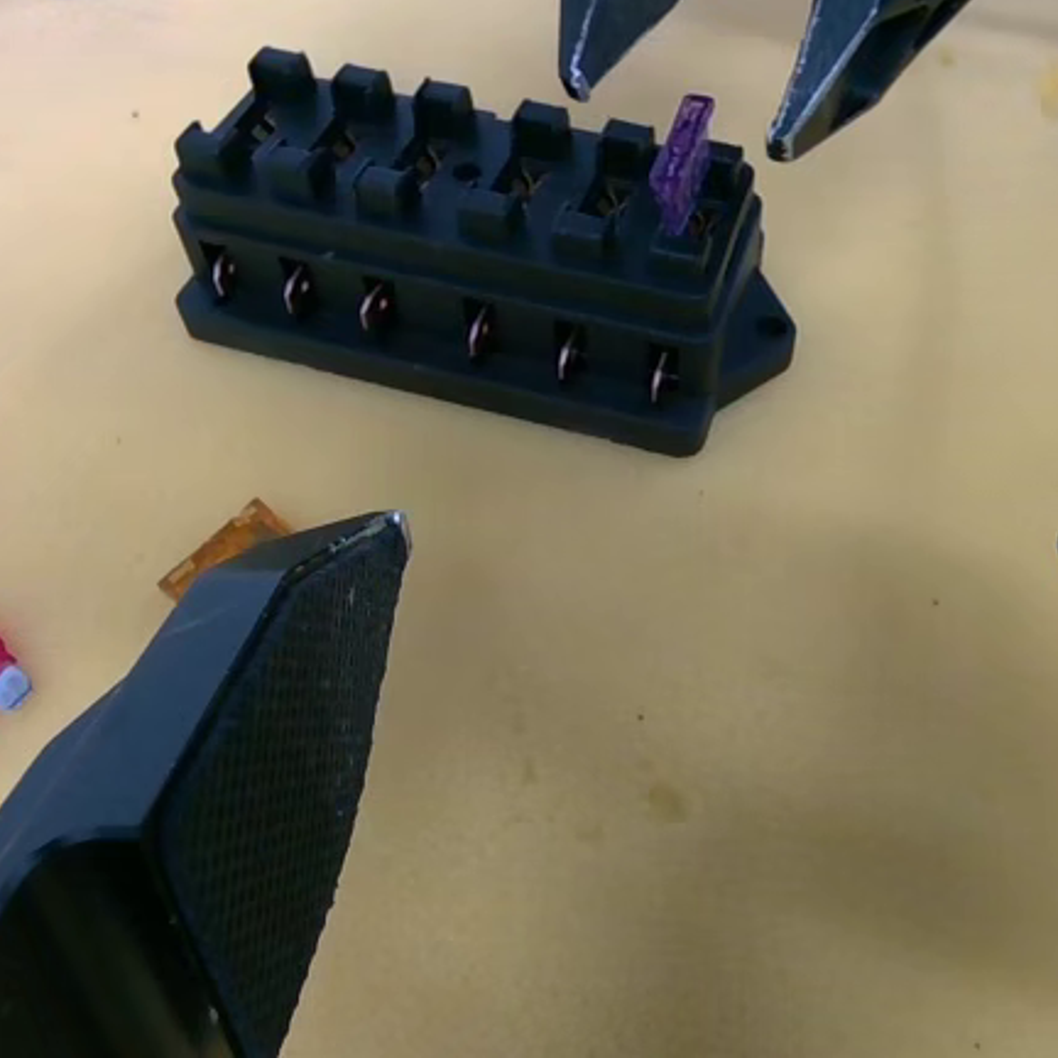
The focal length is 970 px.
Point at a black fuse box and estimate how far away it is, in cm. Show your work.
Pixel: (468, 251)
Edges: (173, 183), (792, 321)
Size in the image = √((792 - 173)² + (321 - 183)²) = 634 px
Actual size ≈ 10.9 cm
Distance = focal length · actual size / size in the image = 970 · 10.9 / 634 = 16.7 cm
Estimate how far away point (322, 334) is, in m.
0.169
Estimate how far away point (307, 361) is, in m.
0.173
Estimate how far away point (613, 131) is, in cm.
15.9
